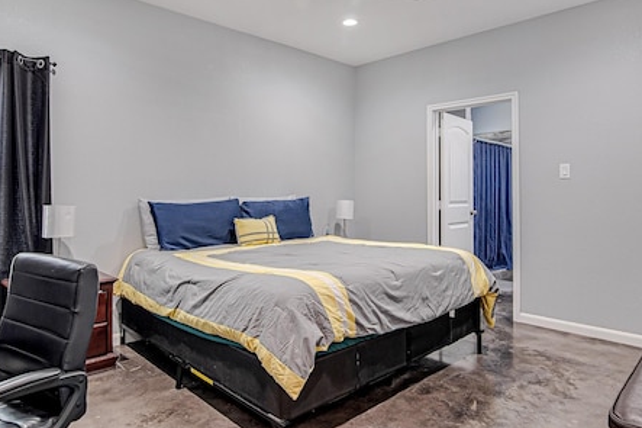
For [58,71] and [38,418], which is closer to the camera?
[38,418]

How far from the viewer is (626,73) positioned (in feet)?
11.9

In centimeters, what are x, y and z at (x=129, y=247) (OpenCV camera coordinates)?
(-155, 26, 370)

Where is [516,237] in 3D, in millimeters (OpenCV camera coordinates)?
(1800, 204, 4296)

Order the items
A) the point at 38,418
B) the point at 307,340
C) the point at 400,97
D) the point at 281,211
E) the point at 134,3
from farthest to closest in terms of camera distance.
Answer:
the point at 400,97 > the point at 281,211 > the point at 134,3 > the point at 307,340 > the point at 38,418

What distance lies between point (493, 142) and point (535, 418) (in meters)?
5.06

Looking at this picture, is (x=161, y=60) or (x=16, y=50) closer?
(x=16, y=50)

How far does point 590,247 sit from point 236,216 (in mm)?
3006

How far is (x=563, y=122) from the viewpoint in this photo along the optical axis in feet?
13.1

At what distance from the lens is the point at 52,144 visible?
3.23 metres

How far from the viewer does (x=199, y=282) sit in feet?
8.59

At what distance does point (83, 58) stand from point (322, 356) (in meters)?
2.82

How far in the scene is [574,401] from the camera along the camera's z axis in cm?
276

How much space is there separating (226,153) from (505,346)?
2919mm

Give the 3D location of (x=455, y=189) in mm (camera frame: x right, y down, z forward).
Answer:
(1502, -286, 5153)

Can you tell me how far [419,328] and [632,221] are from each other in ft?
6.79

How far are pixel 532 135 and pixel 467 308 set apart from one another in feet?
5.89

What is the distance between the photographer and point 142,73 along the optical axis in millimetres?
3702

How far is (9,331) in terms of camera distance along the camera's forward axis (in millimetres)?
1792

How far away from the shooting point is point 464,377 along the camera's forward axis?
10.1 feet

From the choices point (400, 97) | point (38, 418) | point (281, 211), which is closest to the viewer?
point (38, 418)

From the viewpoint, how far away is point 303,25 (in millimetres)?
4229

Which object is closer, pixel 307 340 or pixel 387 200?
pixel 307 340
